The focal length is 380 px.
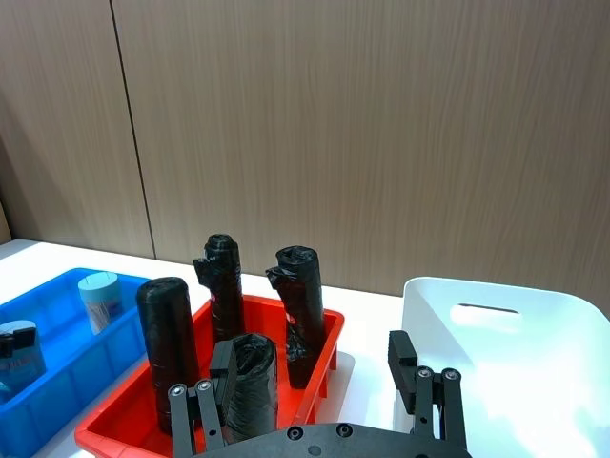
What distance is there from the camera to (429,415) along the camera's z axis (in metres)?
0.120

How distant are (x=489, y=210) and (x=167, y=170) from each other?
21.11 inches

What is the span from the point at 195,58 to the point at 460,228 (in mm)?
484

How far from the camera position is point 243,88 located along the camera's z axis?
1.903 feet

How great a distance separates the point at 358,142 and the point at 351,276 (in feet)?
0.739

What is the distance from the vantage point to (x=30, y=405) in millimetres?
341

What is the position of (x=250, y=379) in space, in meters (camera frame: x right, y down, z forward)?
(-0.033, 0.093, 0.233)

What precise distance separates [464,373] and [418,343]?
0.063m

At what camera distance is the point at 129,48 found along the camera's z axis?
0.611 meters

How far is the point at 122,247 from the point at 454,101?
2.198 feet

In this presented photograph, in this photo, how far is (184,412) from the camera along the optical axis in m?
0.126

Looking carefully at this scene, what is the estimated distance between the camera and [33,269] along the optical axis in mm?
717

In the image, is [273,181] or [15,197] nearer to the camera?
[273,181]

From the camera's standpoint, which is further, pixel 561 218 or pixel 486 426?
pixel 561 218

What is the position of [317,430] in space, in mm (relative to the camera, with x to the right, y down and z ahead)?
(4, 55, 101)

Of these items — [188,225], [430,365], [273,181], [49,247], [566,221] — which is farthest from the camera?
[49,247]

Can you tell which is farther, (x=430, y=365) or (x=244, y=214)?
(x=244, y=214)

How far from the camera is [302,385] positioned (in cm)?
42.7

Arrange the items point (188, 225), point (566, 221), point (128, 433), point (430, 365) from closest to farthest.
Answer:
point (128, 433)
point (430, 365)
point (566, 221)
point (188, 225)

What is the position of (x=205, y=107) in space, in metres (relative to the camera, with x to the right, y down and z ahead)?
(-0.159, -0.199, 0.610)

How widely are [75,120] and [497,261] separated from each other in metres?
0.768

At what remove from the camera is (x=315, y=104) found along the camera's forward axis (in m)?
0.556

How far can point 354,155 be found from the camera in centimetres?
56.5
